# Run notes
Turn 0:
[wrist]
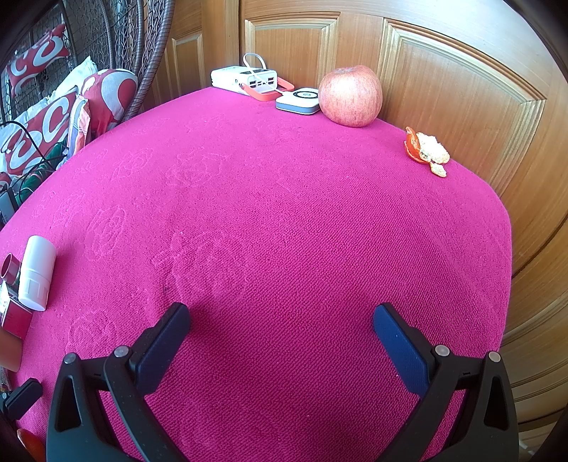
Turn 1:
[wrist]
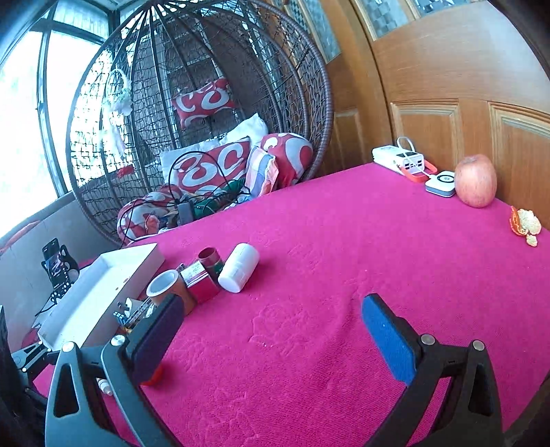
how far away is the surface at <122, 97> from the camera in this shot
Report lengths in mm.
About 514 mm
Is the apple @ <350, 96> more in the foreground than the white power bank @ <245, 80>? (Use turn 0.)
Yes
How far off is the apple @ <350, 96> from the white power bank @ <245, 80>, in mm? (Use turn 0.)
About 202 mm
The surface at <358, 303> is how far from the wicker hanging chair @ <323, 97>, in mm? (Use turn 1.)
About 581 mm
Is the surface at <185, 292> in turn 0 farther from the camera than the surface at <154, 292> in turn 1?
No
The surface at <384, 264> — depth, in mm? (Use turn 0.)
About 127 mm
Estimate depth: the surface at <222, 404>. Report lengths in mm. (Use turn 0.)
About 82 mm
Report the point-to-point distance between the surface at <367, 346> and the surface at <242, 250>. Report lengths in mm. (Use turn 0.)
About 93 mm
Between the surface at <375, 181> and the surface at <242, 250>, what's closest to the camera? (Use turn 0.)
The surface at <242, 250>
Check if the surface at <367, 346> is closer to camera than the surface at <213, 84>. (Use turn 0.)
Yes
